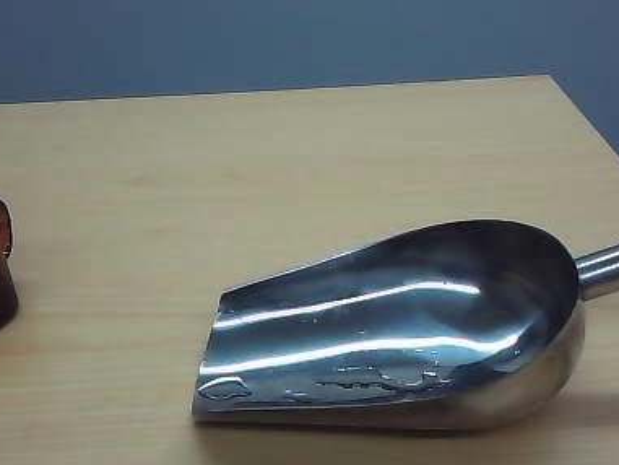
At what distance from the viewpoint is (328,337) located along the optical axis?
0.330 meters

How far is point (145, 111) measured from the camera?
0.669m

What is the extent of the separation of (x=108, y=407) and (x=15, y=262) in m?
0.158

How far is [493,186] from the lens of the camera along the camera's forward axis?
1.621 ft

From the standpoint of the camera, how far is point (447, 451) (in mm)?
287

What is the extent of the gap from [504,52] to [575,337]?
5.374 ft

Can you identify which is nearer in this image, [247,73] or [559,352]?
[559,352]

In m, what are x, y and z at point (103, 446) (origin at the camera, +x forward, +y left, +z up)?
(0.301, 0.085, -0.088)

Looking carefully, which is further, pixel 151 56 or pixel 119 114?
pixel 151 56

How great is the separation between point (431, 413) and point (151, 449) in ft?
0.376

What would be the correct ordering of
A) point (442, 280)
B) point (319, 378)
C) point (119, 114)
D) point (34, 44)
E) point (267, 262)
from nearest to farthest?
point (319, 378)
point (442, 280)
point (267, 262)
point (119, 114)
point (34, 44)

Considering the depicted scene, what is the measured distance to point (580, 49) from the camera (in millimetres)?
1801

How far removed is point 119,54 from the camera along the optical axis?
179.0 cm

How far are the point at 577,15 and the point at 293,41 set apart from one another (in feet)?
2.189

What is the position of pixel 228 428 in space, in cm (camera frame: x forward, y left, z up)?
(30.6, 3.4, -8.2)

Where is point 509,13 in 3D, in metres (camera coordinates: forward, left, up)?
(1.760, -0.466, 0.508)

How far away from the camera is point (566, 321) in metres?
0.272

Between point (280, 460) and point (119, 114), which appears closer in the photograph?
point (280, 460)

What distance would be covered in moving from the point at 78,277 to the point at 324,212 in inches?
6.14

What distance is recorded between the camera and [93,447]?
0.986 feet

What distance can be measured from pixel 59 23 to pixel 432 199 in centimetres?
150.2

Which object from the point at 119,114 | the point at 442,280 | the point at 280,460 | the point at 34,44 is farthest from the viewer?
the point at 34,44

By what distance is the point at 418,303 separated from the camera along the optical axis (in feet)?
1.097
